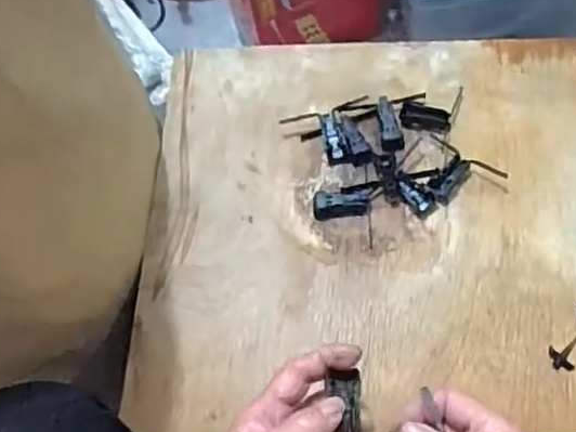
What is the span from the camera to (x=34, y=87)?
1.387 feet

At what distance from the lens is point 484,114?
606 millimetres

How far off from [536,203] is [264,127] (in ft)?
0.853

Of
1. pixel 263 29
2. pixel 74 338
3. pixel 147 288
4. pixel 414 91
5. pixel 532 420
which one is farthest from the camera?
pixel 263 29

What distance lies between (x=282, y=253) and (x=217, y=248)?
2.14 inches

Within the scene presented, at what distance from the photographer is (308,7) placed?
0.971m

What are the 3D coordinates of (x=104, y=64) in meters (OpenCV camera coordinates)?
(-0.136, -0.115, 0.541)

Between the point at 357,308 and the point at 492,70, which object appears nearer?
the point at 357,308

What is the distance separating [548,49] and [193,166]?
1.204 feet

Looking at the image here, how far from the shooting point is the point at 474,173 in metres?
0.574

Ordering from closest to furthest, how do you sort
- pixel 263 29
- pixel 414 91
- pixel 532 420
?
pixel 532 420 < pixel 414 91 < pixel 263 29

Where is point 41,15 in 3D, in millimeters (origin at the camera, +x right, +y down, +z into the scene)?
(-148, -122, 444)

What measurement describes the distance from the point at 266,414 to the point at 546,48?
468 millimetres

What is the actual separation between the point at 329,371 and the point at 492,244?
0.217m

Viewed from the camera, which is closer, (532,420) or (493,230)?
(532,420)

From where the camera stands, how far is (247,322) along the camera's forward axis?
53.6cm

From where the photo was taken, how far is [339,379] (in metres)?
0.400

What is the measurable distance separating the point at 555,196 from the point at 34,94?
1.333 ft

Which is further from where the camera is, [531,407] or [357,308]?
[357,308]

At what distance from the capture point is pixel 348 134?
605 mm

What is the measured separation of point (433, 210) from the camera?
22.32 inches

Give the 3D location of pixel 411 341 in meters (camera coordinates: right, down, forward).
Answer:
(0.098, 0.099, 0.512)

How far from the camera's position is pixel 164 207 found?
0.604m
